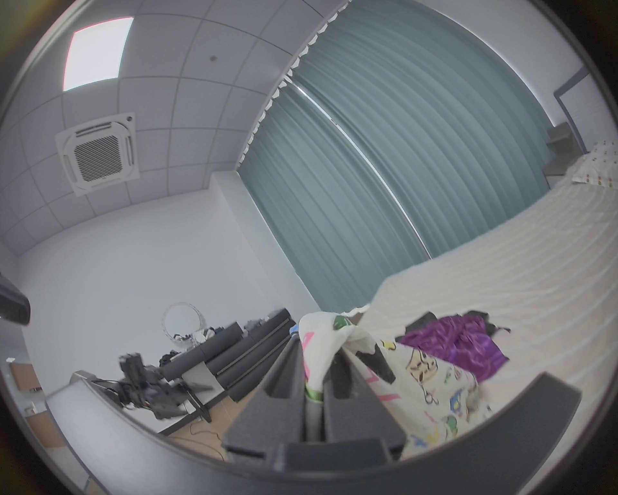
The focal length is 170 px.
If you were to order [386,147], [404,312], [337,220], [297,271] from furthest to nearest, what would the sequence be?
[297,271], [337,220], [386,147], [404,312]

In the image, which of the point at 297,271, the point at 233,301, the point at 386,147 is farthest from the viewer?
the point at 297,271

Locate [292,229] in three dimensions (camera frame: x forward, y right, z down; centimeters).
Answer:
(224.4, -22.9, -24.8)

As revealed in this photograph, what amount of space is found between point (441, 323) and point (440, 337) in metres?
0.057

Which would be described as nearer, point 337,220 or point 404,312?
point 404,312

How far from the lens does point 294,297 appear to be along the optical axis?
7.474 ft

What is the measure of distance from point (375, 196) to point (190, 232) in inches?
98.10

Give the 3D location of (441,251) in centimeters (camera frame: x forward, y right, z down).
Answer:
(119.1, 113.5, 2.8)

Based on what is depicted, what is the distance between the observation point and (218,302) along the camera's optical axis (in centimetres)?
199.9

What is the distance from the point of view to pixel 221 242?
2369mm

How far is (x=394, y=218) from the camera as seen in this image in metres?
1.383

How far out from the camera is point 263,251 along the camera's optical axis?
90.64 inches

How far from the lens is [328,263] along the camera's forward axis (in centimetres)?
204.8

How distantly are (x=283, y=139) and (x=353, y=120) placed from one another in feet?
3.067

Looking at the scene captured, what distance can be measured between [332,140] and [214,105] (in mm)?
1444

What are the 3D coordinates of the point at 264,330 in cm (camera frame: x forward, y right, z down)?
(186.3, -54.5, 99.7)

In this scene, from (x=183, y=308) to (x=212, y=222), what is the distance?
136.3 cm

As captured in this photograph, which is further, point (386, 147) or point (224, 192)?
point (224, 192)

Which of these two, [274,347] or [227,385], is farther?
[274,347]

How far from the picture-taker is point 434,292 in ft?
2.261

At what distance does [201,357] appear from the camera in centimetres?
133.4

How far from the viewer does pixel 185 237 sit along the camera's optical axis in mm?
2069

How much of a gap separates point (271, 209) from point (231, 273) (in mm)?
1088
